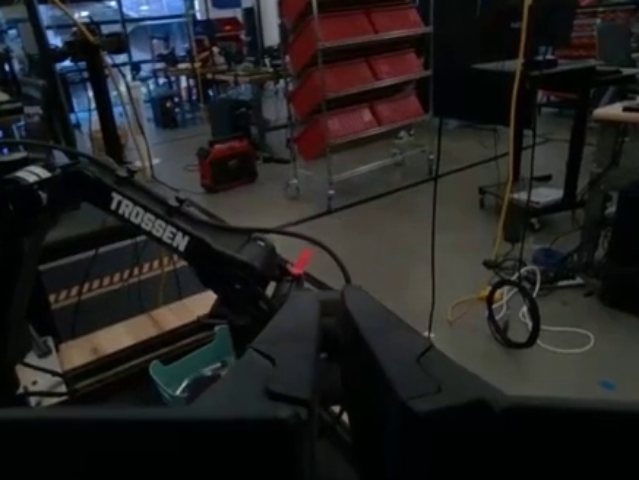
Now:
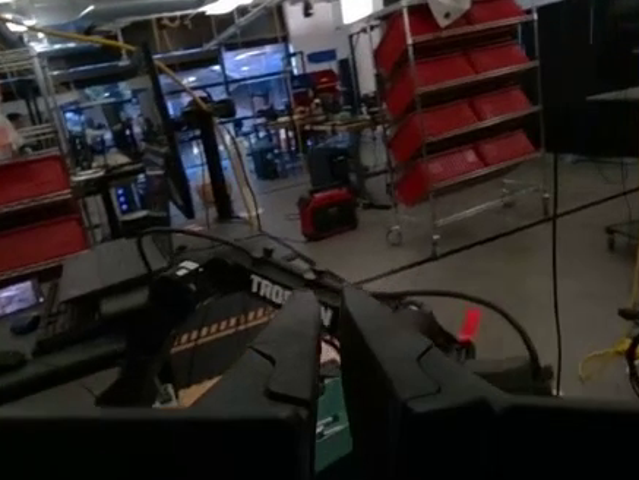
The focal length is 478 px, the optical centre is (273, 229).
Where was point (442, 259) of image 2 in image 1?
[336, 213]
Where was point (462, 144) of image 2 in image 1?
[359, 102]
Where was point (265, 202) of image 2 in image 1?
[162, 152]
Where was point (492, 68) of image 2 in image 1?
[390, 29]
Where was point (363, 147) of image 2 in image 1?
[265, 100]
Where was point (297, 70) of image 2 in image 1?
[200, 15]
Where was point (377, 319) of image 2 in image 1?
on the gripper
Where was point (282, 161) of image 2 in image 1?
[183, 111]
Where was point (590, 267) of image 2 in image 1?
[463, 223]
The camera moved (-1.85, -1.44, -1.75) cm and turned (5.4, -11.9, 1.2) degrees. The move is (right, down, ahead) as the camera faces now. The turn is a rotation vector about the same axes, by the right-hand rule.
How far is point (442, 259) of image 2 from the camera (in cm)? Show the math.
In image 1: (336, 213)
Lens distortion: small
With the camera's turn undone = (336, 213) rotated by (-5.4, 11.9, -1.2) degrees = (442, 256)
Parallax in y = 256 - 259 = -3 px, too small to triangulate
Estimated depth ≈ 334.1 cm
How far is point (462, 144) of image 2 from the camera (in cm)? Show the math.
In image 1: (359, 102)
Lens distortion: small
With the camera's turn undone = (359, 102) rotated by (-5.4, 11.9, -1.2) degrees = (462, 140)
Parallax in y = 140 - 144 = -4 px, too small to triangulate
Estimated depth ≈ 353.2 cm
